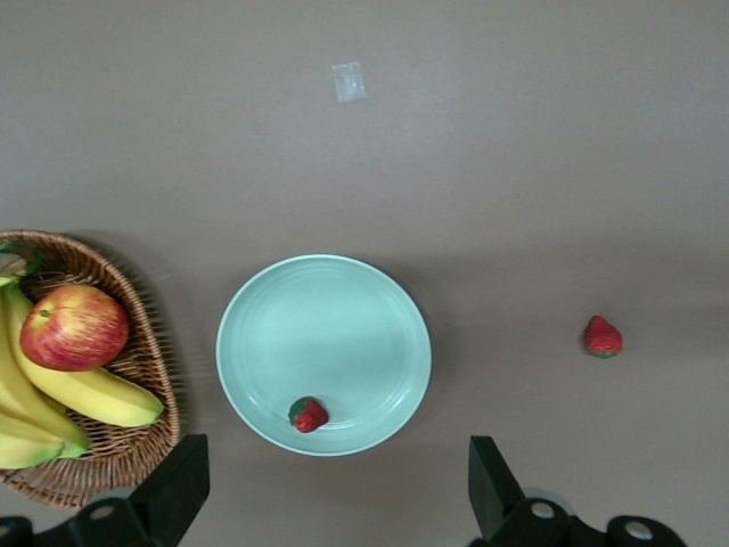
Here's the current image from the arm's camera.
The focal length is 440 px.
The pale mint plate at column 324, row 341 measures 19.8 cm across.
The actual distance between the pale mint plate at column 324, row 341 and the wicker basket at column 148, row 376 is close to 17.3 cm.
Of the apple at column 74, row 328 and the wicker basket at column 148, row 376, the more remote from the camera is the wicker basket.
